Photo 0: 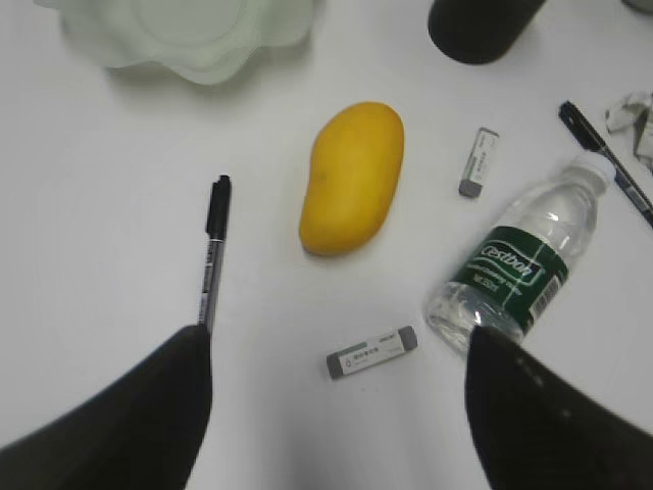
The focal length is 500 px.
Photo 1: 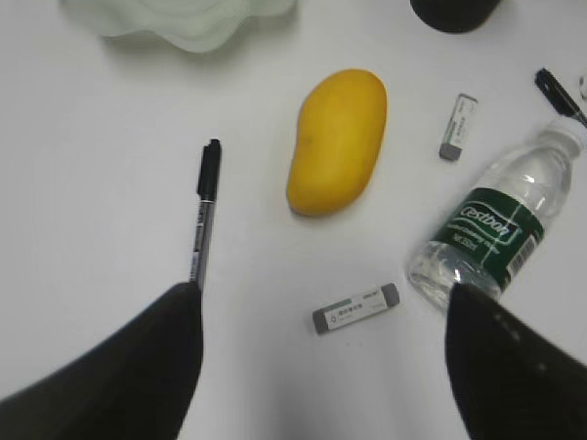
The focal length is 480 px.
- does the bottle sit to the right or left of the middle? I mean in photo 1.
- Right.
